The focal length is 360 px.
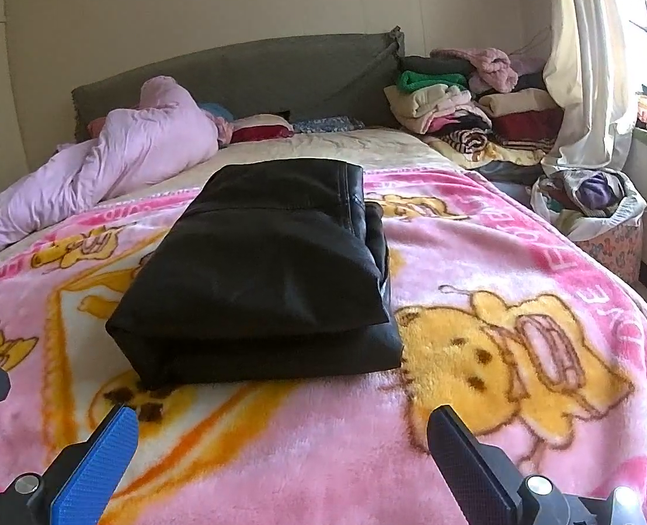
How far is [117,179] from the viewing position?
3.187 feet

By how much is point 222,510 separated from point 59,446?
0.14m

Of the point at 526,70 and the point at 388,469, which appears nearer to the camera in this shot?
the point at 388,469

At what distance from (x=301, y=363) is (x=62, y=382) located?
0.22 meters

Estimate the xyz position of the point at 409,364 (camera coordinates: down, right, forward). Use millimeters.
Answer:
(75, 65, 255)

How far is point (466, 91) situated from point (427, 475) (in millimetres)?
1766

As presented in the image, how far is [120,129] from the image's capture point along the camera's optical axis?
0.98m

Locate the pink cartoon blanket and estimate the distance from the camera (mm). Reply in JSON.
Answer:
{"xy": [568, 457], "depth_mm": 168}

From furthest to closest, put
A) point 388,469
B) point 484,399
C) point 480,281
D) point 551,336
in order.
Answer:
point 480,281
point 551,336
point 484,399
point 388,469

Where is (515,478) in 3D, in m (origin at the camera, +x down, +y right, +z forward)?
(0.049, 0.048, 0.065)

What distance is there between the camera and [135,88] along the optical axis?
6.240ft

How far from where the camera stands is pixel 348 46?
187.8 cm

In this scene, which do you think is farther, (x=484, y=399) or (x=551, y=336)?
(x=551, y=336)

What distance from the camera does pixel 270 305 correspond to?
0.733 ft

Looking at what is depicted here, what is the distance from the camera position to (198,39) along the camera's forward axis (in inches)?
75.60

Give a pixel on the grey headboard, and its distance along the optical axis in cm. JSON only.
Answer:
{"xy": [239, 73], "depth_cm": 190.7}

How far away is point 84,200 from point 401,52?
190.1 centimetres

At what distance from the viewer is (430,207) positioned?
0.62 m

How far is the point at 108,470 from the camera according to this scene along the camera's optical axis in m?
0.07
